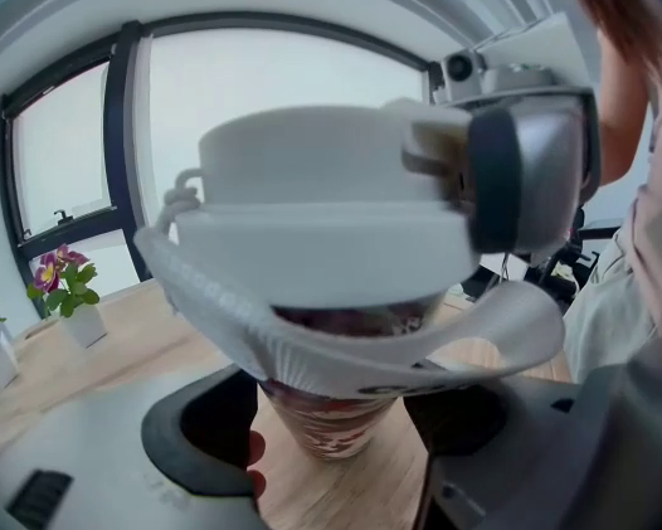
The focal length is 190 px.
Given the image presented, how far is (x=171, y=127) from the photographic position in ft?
1.849

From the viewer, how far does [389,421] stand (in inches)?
5.39

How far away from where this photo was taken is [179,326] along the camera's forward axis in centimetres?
22.7

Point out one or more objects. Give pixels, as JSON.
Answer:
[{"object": "lid", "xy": [325, 198]}, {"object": "travel cup", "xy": [331, 422]}]

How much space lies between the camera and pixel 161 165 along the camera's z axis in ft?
1.993

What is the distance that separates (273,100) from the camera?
688mm

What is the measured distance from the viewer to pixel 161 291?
1.020ft

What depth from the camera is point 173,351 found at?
185 millimetres

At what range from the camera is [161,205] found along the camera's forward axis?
0.666 m
